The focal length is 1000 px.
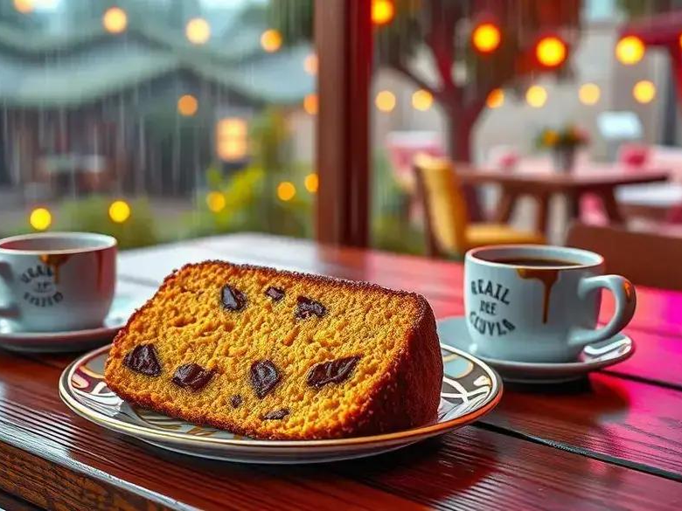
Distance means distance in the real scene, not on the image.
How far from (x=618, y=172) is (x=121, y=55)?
8.39 feet

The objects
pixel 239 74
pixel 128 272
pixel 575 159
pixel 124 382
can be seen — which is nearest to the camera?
pixel 124 382

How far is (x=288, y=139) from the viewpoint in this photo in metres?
3.84

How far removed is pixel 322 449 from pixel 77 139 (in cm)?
284

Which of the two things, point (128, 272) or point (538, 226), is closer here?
point (128, 272)

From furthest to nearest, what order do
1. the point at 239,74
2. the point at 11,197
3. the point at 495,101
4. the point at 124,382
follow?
the point at 495,101, the point at 239,74, the point at 11,197, the point at 124,382

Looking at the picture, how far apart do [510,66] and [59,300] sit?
479cm

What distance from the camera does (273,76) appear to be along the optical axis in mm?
3853

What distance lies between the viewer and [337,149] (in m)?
2.36

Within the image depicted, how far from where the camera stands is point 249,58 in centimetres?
377

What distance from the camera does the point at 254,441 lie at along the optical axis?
0.60 metres

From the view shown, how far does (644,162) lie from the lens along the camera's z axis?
224 inches

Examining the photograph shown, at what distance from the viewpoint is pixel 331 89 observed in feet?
7.64

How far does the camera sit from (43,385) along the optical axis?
804mm

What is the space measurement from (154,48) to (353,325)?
289cm

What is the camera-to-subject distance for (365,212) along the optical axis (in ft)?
8.05

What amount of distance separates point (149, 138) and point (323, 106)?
126 cm

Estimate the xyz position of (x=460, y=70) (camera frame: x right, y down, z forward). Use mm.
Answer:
(630, -980, 5288)

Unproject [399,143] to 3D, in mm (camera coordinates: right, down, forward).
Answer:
(393, -757, 6754)

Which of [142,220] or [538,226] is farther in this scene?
[538,226]

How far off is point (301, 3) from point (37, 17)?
1161 millimetres

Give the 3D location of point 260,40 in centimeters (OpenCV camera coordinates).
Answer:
(-31, -83, 386)

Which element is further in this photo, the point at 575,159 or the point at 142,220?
the point at 575,159
